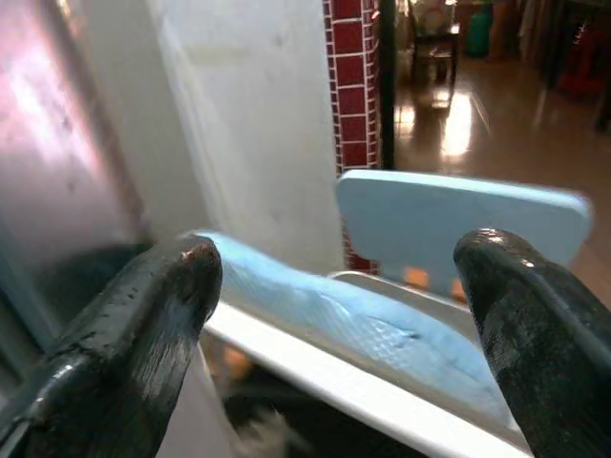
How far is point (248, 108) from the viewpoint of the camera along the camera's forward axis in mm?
780

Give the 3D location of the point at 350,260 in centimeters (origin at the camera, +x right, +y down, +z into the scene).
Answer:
(10.5, 8.3, 87.8)

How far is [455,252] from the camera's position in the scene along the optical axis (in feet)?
0.33

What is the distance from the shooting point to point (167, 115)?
0.77 m

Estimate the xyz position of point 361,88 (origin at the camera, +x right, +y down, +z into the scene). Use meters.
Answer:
(0.099, -0.240, 0.670)

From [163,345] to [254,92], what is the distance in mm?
748

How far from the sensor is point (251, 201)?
0.89 metres

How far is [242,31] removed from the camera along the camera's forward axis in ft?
2.30

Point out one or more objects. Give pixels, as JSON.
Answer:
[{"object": "blue chair", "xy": [449, 219]}]

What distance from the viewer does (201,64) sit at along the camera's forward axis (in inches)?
29.80

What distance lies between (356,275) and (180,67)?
56.3 centimetres

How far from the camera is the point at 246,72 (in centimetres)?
73.9

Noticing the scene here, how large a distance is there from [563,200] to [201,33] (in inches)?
26.57

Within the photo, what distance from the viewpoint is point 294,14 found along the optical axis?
655 mm

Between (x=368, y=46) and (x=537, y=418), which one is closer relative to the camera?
(x=537, y=418)

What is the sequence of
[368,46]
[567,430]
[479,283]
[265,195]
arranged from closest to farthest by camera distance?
[567,430] < [479,283] < [368,46] < [265,195]

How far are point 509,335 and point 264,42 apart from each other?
727mm

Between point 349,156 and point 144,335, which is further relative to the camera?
point 349,156
